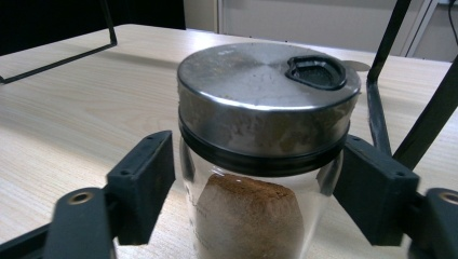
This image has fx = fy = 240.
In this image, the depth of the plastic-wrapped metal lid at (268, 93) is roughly 51 millimeters.
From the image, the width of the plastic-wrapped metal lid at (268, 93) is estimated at 40 millimeters.
